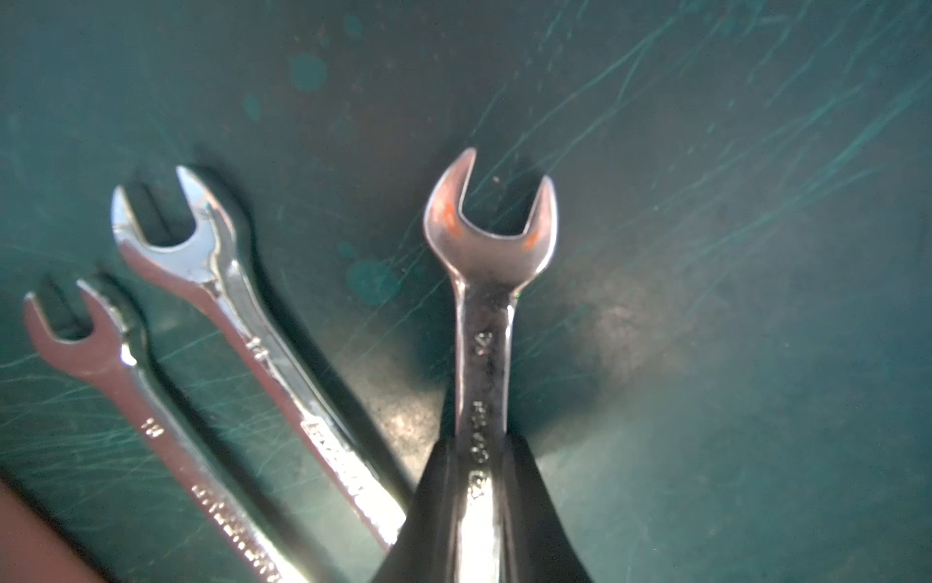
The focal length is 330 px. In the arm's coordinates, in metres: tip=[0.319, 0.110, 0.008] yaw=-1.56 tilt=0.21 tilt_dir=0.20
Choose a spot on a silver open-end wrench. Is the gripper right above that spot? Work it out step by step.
Silver open-end wrench: at (490, 261)
Where the gripper would land: (465, 468)
Gap right in the image ≈ 0.005 m
Gap up in the image ≈ 0.058 m
Image right, in the arm's axes = (cos(yaw), sin(yaw)) = (cos(-1.56), sin(-1.56)) = (0.011, -1.000)
Image up, in the arm's axes = (-sin(yaw), cos(yaw)) = (1.000, 0.011)
Move = gap right · image right + gap up · image up = 0.005 · (0.011, -1.000) + 0.058 · (1.000, 0.011) = (0.058, -0.004) m
New position = tip + move = (0.319, 0.110) + (0.058, -0.004) = (0.377, 0.106) m
Distance to move = √(0.058² + (-0.004)²) = 0.058 m
Lined up (within 0.02 m)? 0.058 ≥ 0.02, so no
